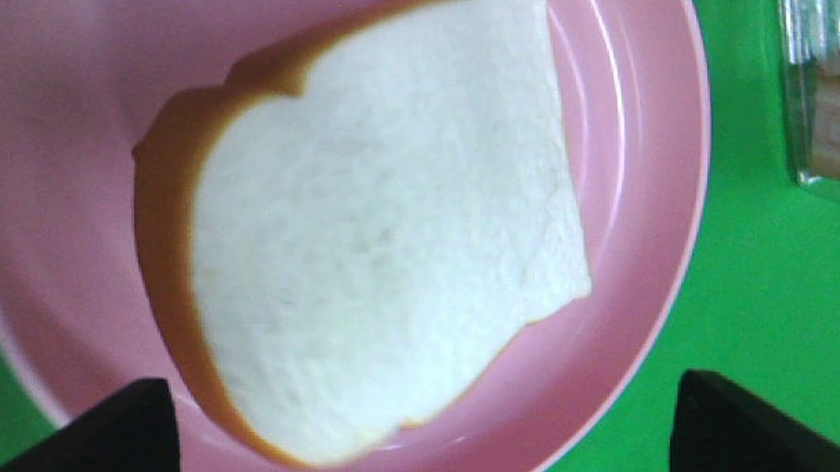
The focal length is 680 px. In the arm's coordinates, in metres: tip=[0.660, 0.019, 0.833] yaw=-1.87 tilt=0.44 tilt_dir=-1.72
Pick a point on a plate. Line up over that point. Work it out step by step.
Plate: at (102, 28)
Going straight down, the gripper lands at: (287, 264)
Error right in the picture ≈ -0.041 m
Error up in the picture ≈ 0.066 m
Picture right, in the arm's axes = (cos(yaw), sin(yaw)) = (cos(-1.87), sin(-1.87)) = (-0.295, -0.956)
Picture up, in the arm's axes = (-sin(yaw), cos(yaw)) = (0.956, -0.295)
Move = error right · picture right + error up · picture up = -0.041 · (-0.295, -0.956) + 0.066 · (0.956, -0.295) = (0.075, 0.020) m
New position = tip + move = (0.660, 0.019) + (0.075, 0.020) = (0.735, 0.039) m
Distance to move = √(0.075² + 0.020²) = 0.078 m
Lined up before the move (within 0.02 m)? 0.078 ≥ 0.02, so no
